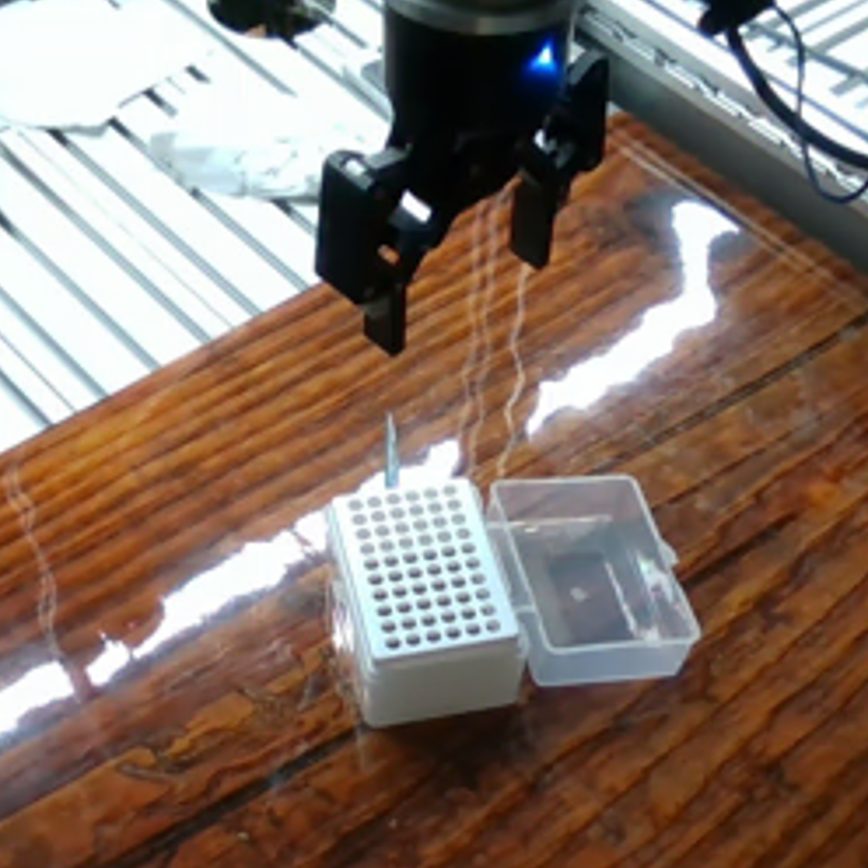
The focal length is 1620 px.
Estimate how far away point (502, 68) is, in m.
0.611
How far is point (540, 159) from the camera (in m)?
0.692
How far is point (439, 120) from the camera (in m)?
0.632
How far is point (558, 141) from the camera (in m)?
0.732
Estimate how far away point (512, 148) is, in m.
0.672
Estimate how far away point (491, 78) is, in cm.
61.4
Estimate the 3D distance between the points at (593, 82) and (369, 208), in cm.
12.5
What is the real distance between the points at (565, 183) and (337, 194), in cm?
12.7
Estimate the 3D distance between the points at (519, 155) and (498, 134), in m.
0.013
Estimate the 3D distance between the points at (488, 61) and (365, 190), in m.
0.068
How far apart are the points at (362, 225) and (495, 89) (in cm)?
7.4
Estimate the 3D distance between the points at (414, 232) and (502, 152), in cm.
5.2
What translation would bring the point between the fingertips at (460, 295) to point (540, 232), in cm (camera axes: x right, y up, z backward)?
3.7, 2.9, 0.0
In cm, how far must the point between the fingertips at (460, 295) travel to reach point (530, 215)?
4.9
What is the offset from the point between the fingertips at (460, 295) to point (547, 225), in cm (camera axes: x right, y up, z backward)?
4.0, 3.1, 0.6
